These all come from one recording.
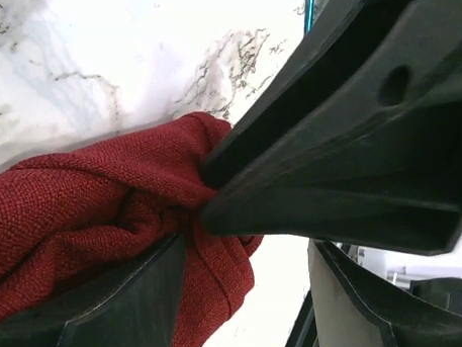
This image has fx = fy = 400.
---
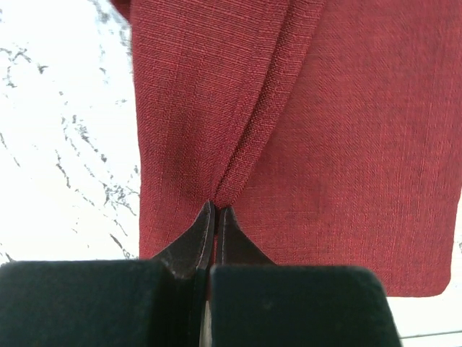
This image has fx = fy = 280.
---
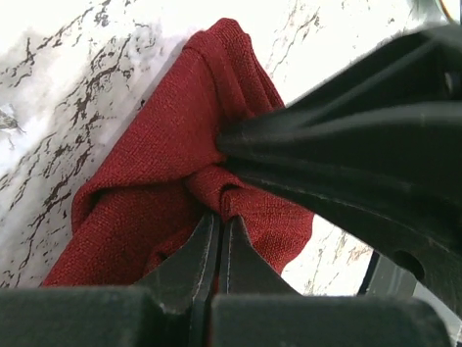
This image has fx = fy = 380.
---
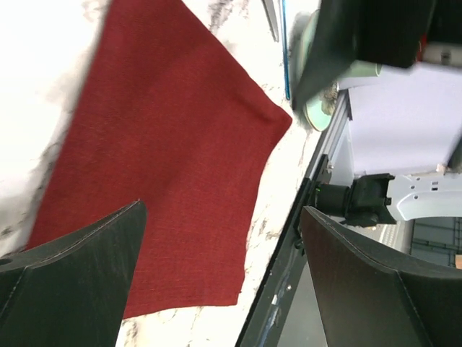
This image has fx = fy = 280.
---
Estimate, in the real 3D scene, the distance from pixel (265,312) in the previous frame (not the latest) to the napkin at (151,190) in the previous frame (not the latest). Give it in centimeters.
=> It's about 9.8 centimetres.
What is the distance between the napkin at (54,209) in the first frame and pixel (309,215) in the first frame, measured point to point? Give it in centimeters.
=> Approximately 7.4 centimetres.
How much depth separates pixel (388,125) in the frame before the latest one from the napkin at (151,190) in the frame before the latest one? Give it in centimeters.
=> My estimate is 4.3 centimetres.
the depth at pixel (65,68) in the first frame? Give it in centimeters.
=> Around 11.7 centimetres.
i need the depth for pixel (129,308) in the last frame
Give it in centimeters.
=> Its depth is about 21.7 centimetres.
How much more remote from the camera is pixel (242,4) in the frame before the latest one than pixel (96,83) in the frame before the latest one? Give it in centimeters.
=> Pixel (242,4) in the frame before the latest one is farther by 4.0 centimetres.
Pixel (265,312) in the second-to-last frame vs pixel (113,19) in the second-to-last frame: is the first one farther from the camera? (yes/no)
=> no
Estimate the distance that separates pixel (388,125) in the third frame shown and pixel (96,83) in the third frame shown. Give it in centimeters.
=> Straight line: 8.4 centimetres.
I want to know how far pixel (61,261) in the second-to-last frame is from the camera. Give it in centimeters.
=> Roughly 11.3 centimetres from the viewpoint.
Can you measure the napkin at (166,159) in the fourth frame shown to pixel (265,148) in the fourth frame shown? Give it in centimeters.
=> It comes to 17.5 centimetres.
